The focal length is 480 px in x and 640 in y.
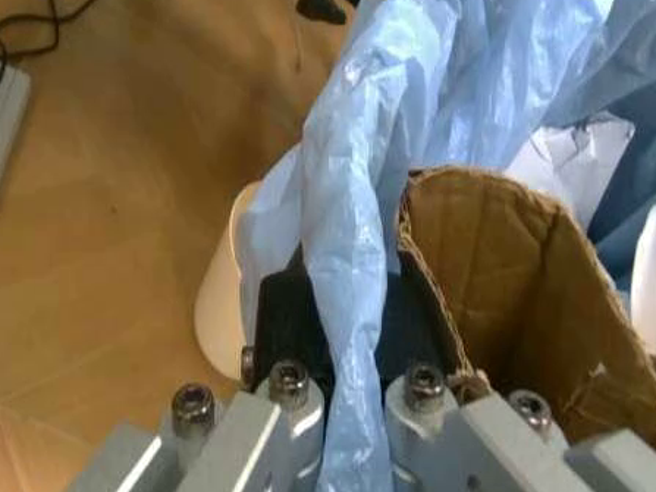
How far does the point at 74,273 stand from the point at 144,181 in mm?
230

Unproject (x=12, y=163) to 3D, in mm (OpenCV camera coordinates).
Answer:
(-605, -119, 867)

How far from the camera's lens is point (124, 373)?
33.05 inches

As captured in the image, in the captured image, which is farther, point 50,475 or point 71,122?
point 71,122

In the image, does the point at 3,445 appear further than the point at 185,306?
No

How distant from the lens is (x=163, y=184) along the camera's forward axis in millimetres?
1044

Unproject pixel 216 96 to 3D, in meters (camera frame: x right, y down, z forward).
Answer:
(-0.294, -0.295, 1.244)

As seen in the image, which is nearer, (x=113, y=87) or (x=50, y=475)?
(x=50, y=475)

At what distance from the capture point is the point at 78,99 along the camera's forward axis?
1004mm

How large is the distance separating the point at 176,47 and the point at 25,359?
723 mm

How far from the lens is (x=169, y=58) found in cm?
120.1

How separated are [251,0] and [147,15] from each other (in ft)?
1.250

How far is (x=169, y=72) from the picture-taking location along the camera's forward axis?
118.3 centimetres

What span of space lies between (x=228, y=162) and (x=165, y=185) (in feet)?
0.608

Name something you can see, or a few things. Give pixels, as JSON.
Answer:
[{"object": "light-blue bag", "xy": [441, 69]}]

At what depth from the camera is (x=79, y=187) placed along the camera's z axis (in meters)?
0.929

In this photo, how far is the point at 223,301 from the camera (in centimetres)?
82.3

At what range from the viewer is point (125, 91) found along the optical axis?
42.56 inches
